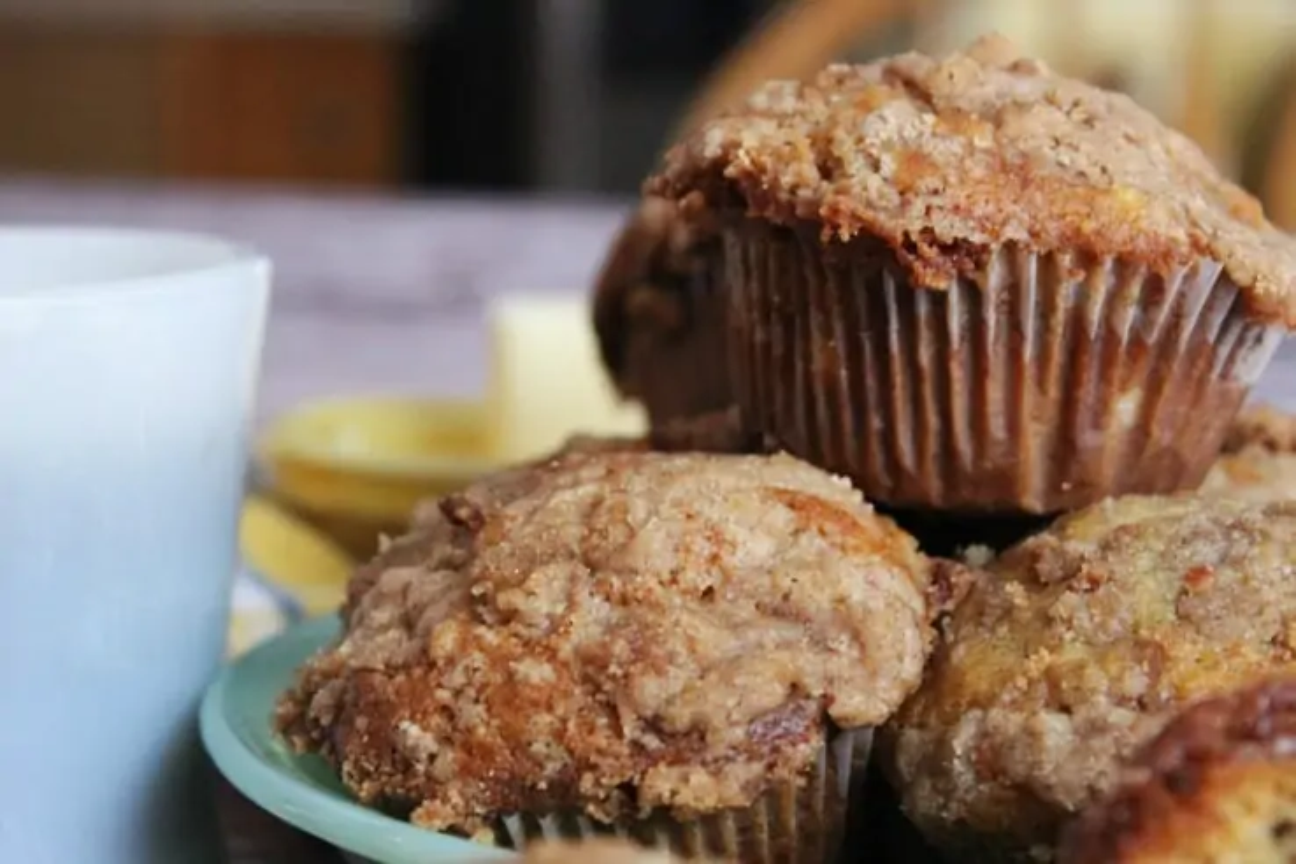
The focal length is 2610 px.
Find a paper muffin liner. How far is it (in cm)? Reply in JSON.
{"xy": [987, 373], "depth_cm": 35.2}
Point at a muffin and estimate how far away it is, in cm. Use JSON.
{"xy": [664, 315], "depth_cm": 41.6}
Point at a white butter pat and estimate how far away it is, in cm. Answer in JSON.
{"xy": [548, 378], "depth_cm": 56.3}
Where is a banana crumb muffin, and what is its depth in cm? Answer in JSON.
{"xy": [984, 280], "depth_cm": 33.7}
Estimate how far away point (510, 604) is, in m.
0.311
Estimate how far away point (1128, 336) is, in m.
0.347
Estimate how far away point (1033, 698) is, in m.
0.304
